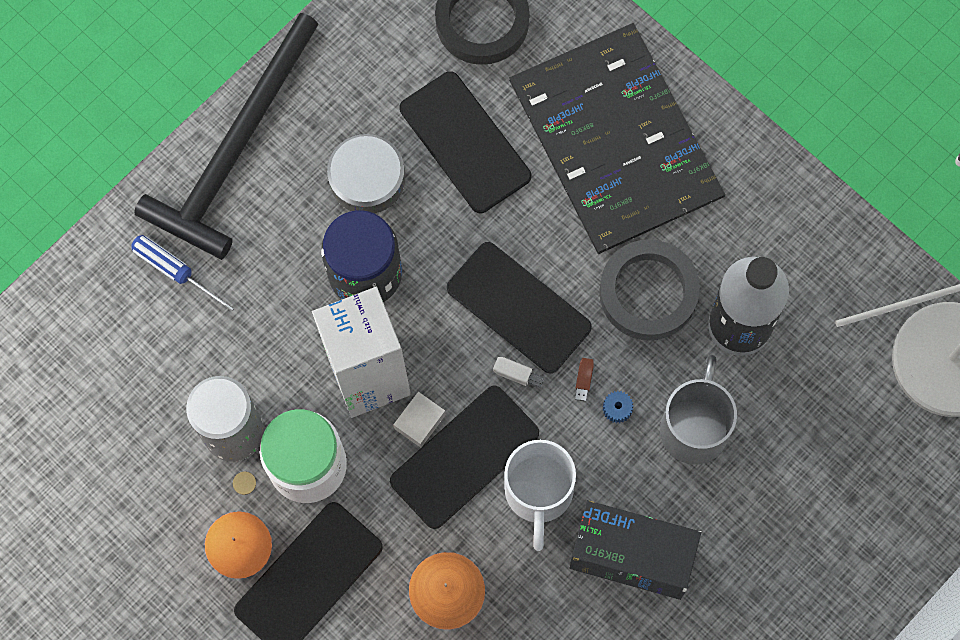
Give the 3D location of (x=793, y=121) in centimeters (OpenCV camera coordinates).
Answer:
(48.8, -30.9, 307.0)

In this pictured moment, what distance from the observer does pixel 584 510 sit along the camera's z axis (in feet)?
6.63

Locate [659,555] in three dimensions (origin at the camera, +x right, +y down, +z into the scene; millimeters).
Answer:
(183, 240, 2007)

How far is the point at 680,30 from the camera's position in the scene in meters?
3.12

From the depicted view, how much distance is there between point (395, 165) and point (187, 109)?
1001 mm

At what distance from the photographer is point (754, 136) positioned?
2212 mm

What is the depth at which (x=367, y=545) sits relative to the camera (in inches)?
82.05

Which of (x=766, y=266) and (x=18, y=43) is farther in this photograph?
(x=18, y=43)

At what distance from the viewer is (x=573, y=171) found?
7.198 feet

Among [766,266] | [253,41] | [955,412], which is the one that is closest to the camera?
[766,266]

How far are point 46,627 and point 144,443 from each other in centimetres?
21.8

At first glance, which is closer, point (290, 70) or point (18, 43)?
point (290, 70)

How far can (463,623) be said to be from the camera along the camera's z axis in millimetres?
2025

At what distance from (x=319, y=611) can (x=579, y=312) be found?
0.43 meters

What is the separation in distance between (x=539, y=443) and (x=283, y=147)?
460 mm

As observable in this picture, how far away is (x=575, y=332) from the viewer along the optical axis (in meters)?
2.14

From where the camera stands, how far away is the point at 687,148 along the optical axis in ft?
7.22
